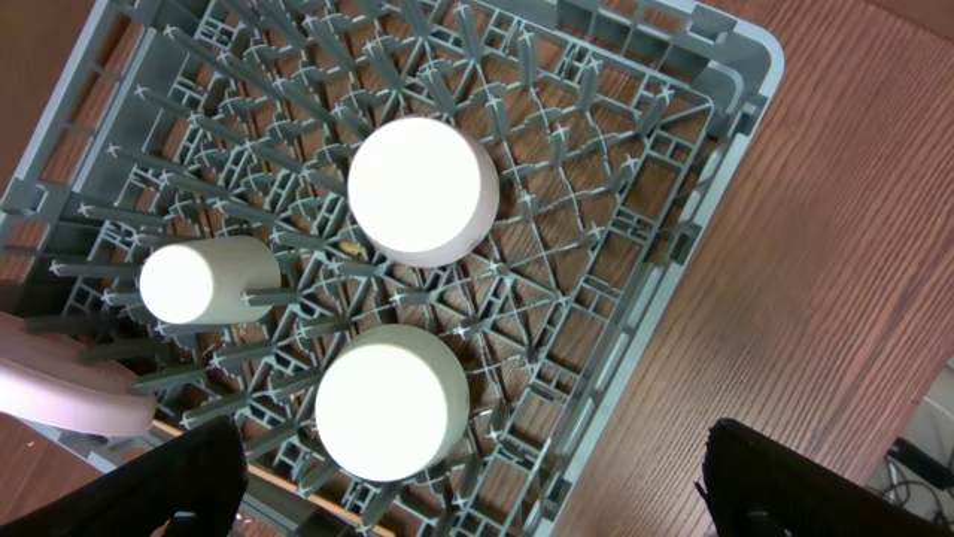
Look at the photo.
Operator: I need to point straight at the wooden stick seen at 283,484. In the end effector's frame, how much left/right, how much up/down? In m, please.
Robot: Left: 0.165 meters / down: 0.273 meters
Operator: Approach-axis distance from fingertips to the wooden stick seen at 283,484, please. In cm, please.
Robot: About 22.8 centimeters
